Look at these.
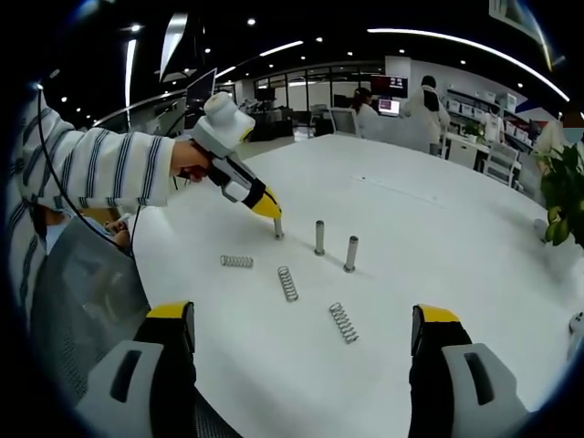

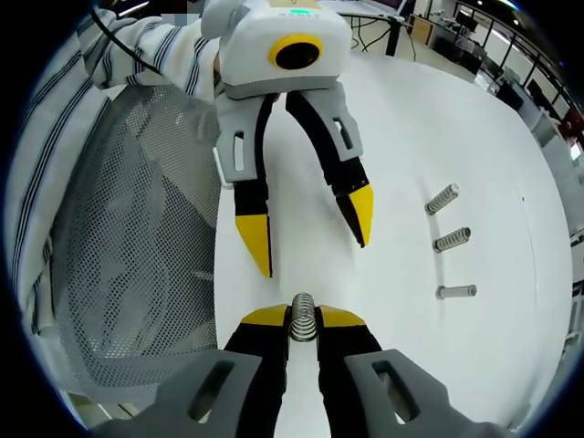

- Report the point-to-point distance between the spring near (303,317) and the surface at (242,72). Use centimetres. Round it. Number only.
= 14
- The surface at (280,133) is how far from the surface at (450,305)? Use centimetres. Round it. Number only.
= 32
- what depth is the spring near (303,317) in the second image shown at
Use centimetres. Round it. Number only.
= 10
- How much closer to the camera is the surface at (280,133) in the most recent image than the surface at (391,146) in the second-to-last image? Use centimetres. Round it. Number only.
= 67
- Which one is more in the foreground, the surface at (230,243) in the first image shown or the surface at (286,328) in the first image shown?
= surface at (286,328) in the first image shown
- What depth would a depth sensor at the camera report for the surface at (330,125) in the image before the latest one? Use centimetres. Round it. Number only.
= 405
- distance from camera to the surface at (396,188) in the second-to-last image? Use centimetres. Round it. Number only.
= 49
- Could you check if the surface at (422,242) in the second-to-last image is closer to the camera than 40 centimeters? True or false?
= true
